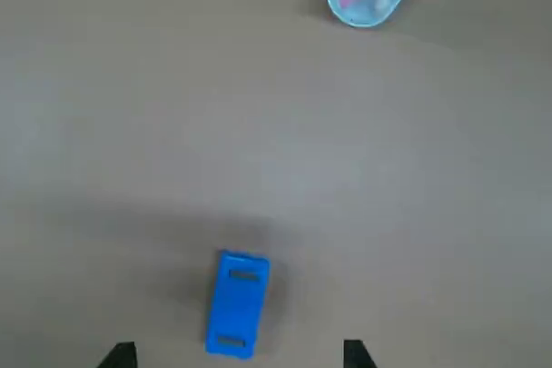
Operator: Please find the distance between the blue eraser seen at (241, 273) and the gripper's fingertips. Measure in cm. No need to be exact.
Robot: The blue eraser seen at (241, 273) lies roughly 22 cm from the fingertips.
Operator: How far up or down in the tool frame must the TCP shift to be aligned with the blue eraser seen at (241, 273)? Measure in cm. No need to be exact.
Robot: The gripper's vertical error to the blue eraser seen at (241, 273), expressed in its own frame, is 3 cm down.
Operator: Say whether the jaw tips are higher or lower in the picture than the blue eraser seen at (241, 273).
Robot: The jaw tips are lower in the picture.
